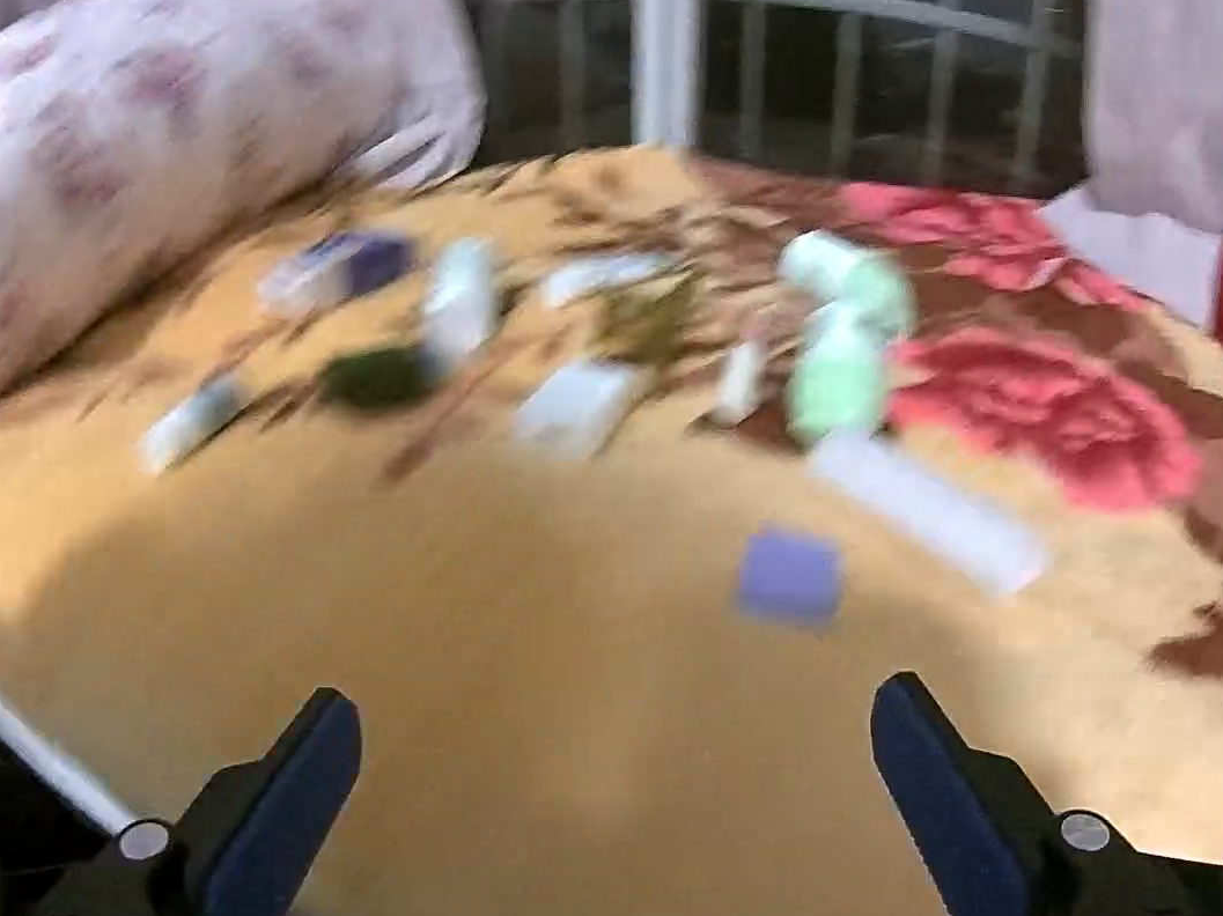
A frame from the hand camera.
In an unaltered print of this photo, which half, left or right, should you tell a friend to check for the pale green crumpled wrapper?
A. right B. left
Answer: A
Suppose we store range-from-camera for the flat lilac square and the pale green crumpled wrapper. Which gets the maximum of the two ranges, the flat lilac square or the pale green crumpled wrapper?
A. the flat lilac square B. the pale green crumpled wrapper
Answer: B
